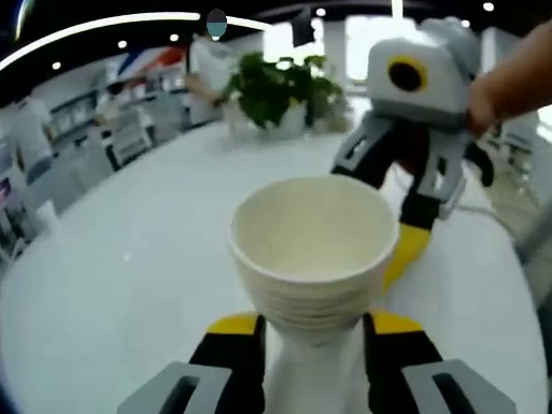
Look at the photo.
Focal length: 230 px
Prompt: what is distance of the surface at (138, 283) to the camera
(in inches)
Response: 10.6 inches

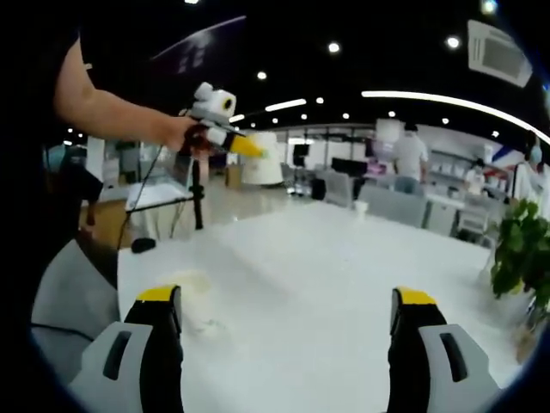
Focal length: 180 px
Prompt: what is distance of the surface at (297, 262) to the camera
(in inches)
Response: 20.0 inches

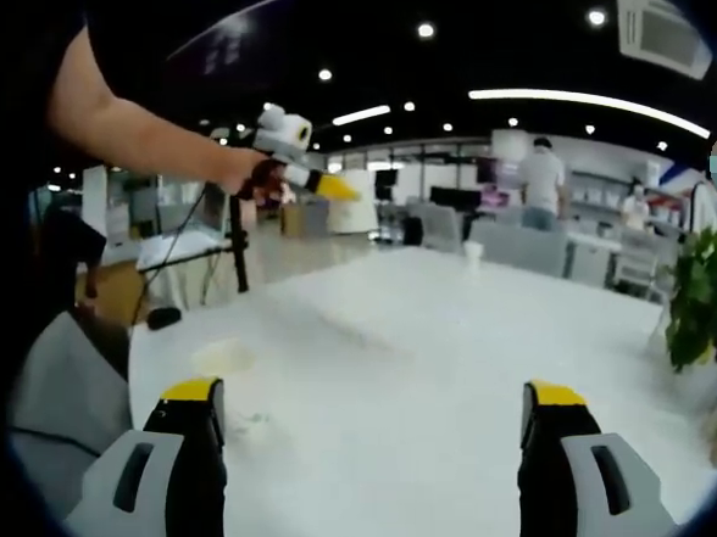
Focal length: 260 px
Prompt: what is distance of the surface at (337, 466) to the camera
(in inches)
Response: 8.4 inches

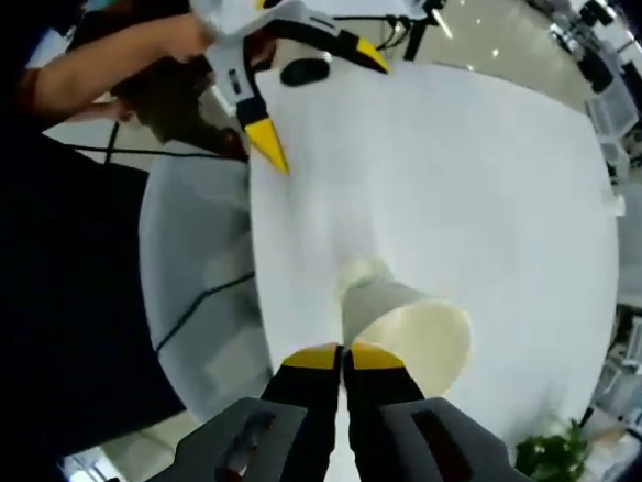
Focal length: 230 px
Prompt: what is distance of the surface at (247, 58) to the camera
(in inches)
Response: 6.0 inches

